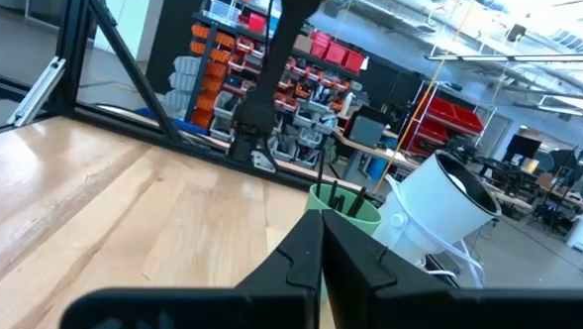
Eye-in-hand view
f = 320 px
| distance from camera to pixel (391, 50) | 4.9 m |
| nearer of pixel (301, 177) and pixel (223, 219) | pixel (223, 219) |
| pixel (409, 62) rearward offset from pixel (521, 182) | 2.1 m |
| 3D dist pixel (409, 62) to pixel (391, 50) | 0.3 m |
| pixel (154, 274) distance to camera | 0.3 m |
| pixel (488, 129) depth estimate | 5.0 m |
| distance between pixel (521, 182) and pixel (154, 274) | 3.3 m |
